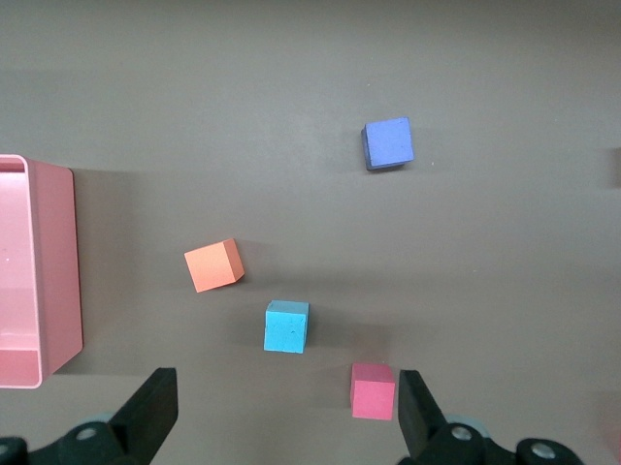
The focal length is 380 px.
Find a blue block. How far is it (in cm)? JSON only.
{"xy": [285, 317], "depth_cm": 53.8}
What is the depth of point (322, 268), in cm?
59.3
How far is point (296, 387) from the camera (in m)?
0.617
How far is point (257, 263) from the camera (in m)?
0.595
